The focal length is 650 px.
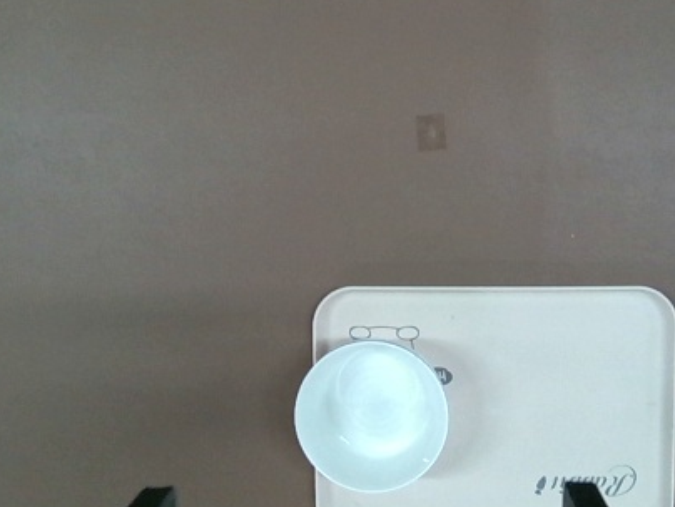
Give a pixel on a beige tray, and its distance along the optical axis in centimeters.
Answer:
(610, 343), 52.5 centimeters

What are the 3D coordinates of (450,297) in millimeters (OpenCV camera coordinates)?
(96, 37, 543)

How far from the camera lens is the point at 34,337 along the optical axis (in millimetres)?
600

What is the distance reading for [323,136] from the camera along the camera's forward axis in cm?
55.2

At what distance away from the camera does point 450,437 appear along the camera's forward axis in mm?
551

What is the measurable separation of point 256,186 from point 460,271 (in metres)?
0.188

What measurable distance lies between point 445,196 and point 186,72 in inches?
9.58

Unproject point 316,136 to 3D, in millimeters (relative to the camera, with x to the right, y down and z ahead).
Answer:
(-16, -99, 553)

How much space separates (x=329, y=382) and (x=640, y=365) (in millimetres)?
262

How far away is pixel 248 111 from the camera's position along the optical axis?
56.0 cm

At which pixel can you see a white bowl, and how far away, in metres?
(368, 419), 0.542 metres

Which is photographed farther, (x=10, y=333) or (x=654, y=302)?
(x=10, y=333)

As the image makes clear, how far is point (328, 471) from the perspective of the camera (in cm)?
50.9

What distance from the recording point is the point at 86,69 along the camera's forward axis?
579 mm

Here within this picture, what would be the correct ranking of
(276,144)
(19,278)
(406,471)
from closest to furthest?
(406,471) → (276,144) → (19,278)

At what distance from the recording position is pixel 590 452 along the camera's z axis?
20.98 inches

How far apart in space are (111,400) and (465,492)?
1.049 feet

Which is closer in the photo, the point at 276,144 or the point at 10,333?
the point at 276,144

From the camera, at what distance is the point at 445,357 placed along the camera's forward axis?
547mm
